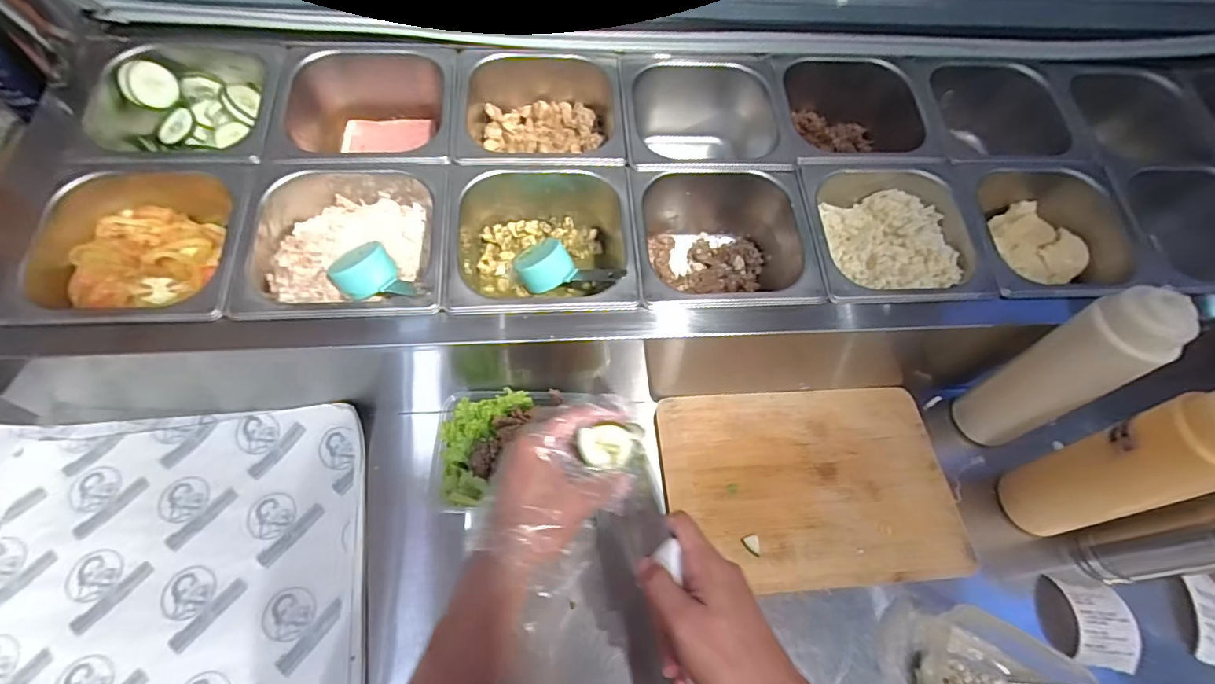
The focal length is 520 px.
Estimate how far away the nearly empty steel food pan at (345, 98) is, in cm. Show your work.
Endpoints: (274, 105), (450, 105)
Actual span: about 19.0 cm
Span in pixels = 450 - 274 = 176 px
Depth = focal length * actual span / span in pixels = 520 * 19.0 / 176 = 56.1 cm
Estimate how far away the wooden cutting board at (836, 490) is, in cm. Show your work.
Endpoints: (665, 501), (944, 476)
Actual span: about 28.9 cm
Span in pixels = sqrt((944 - 665)^2 + (501 - 476)^2) = 280 px
Depth = focal length * actual span / span in pixels = 520 * 28.9 / 280 = 53.7 cm
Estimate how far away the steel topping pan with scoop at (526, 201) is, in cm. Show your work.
Endpoints: (449, 241), (634, 241)
Actual span: about 18.4 cm
Span in pixels = 634 - 449 = 185 px
Depth = focal length * actual span / span in pixels = 520 * 18.4 / 185 = 51.7 cm
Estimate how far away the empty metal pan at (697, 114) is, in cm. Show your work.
Endpoints: (629, 116), (781, 116)
Actual span: about 17.6 cm
Span in pixels = 781 - 629 = 152 px
Depth = focal length * actual span / span in pixels = 520 * 17.6 / 152 = 60.2 cm
